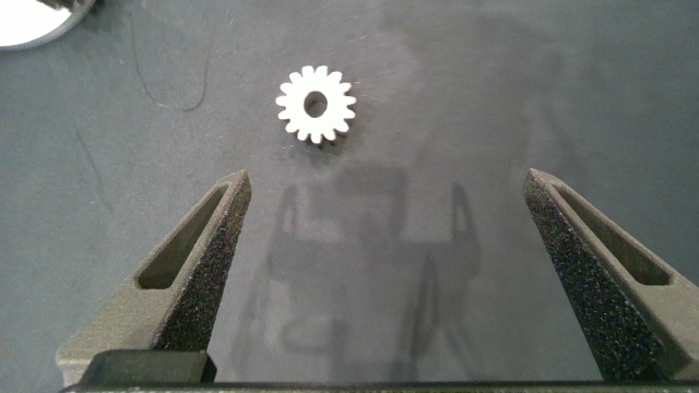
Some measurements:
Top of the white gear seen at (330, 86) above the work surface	2.5 centimetres.
